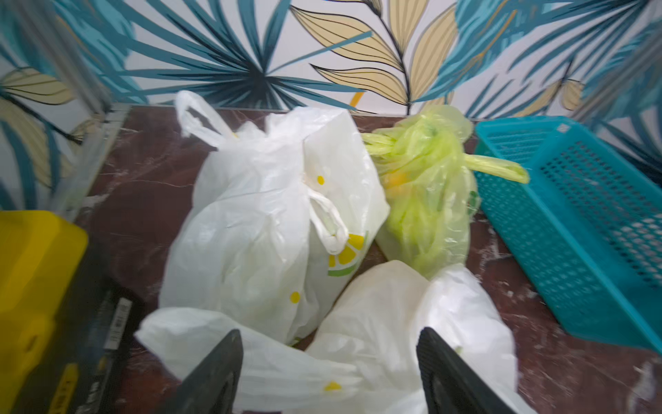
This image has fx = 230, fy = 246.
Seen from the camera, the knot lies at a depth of 12.4 inches.
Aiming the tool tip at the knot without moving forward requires 3.9 inches right and 0.3 inches up.
